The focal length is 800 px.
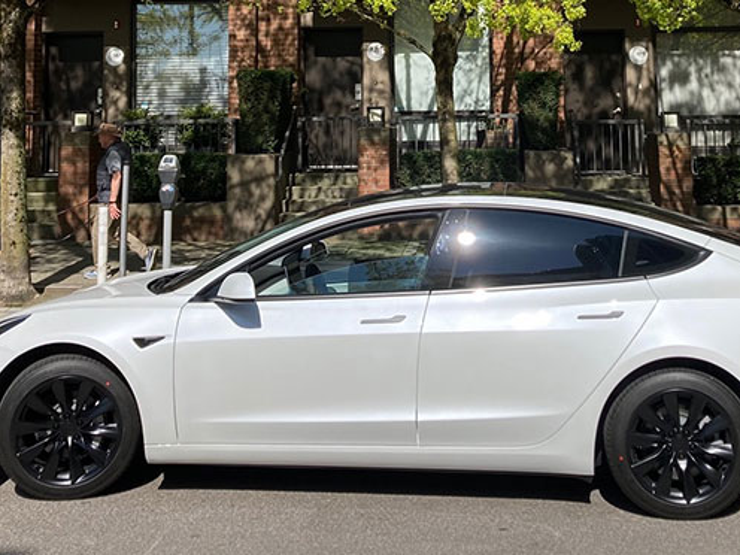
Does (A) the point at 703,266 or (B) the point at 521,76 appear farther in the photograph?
(B) the point at 521,76

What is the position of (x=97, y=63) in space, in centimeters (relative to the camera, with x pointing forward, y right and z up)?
(1777, -594, 468)

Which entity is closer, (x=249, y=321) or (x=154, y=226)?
(x=249, y=321)

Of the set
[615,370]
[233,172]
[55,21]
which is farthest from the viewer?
[55,21]

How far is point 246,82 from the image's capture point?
14.6 metres

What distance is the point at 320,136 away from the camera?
16.3 meters

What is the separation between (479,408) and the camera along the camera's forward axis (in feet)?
13.2

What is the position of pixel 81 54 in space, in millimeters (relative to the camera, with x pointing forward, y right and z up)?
(17863, -6325, 4896)

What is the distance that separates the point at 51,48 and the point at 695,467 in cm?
1743

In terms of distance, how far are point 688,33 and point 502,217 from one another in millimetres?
14692

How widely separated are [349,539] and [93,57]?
53.7ft

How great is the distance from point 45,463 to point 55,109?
49.7 ft

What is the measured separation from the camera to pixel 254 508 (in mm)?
4256

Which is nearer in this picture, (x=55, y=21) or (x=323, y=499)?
(x=323, y=499)

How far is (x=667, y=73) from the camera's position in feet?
54.9

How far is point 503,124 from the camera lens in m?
15.3

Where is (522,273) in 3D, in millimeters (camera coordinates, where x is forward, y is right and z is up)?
(4147, 800, 20)

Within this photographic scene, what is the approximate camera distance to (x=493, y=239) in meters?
4.23

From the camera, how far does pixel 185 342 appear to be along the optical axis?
13.8ft

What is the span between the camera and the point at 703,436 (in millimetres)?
3945

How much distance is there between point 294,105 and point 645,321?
1314 cm

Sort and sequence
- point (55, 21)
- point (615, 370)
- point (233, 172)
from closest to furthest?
point (615, 370)
point (233, 172)
point (55, 21)

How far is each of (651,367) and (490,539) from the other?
3.86 feet
